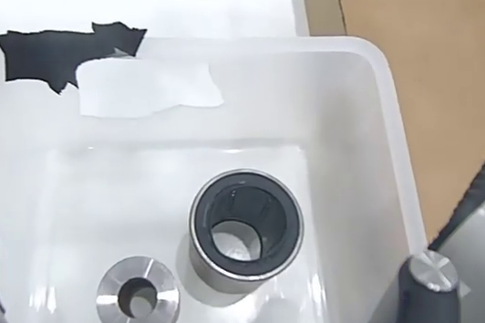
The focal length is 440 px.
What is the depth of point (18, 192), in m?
0.272
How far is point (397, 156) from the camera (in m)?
0.184
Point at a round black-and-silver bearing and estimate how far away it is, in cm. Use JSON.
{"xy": [252, 238], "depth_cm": 26.4}
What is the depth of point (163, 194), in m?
0.276
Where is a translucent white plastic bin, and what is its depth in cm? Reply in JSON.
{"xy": [74, 191], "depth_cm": 27.5}
